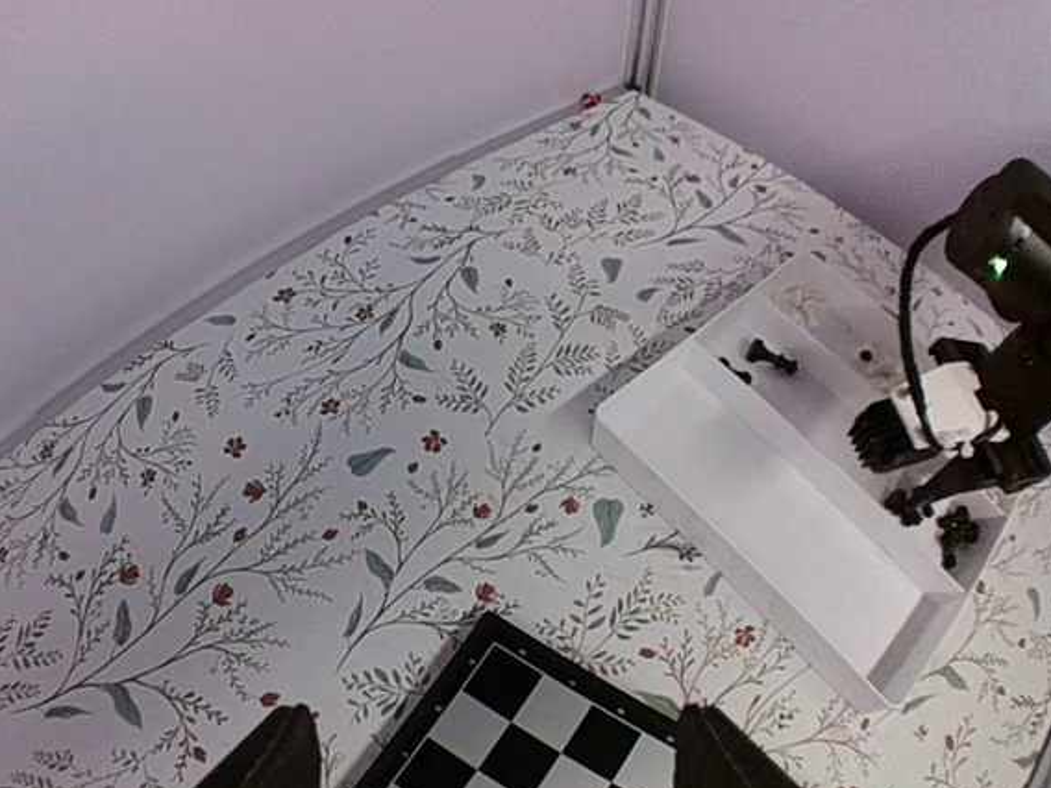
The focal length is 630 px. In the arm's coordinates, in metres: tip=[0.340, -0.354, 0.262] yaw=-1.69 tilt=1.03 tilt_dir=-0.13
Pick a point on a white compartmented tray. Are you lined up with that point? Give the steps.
White compartmented tray: at (752, 470)
Going straight down, the gripper lands at: (493, 776)
Error right in the image ≈ 0.176 m
Error up in the image ≈ 0.186 m
Image right, in the arm's axes = (cos(yaw), sin(yaw)) = (cos(-1.69), sin(-1.69)) = (-0.119, -0.993)
Image up, in the arm's axes = (-sin(yaw), cos(yaw)) = (0.993, -0.119)
Move = error right × image right + error up × image up = 0.176 × (-0.119, -0.993) + 0.186 × (0.993, -0.119) = (0.164, -0.197) m
New position = tip + move = (0.340, -0.354) + (0.164, -0.197) = (0.504, -0.551) m
Length of the move = √(0.164² + (-0.197)²) = 0.256 m
Lined up (within 0.02 m)? 0.256 ≥ 0.02, so no
